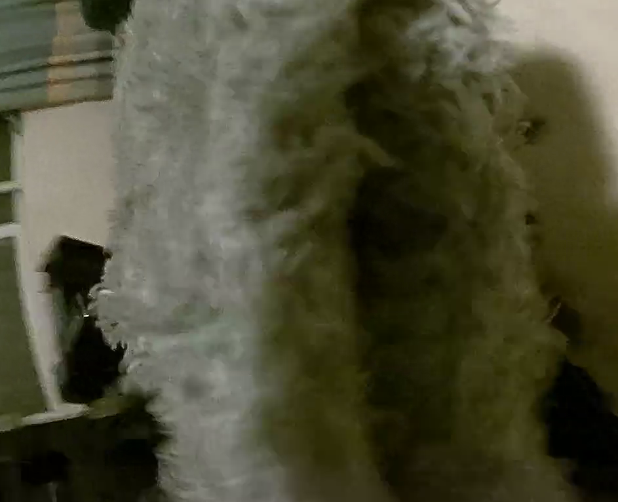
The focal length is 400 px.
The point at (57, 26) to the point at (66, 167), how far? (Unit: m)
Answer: 0.79 meters
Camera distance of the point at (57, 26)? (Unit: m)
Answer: 1.59 meters
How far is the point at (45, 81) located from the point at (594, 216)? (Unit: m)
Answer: 2.11 meters
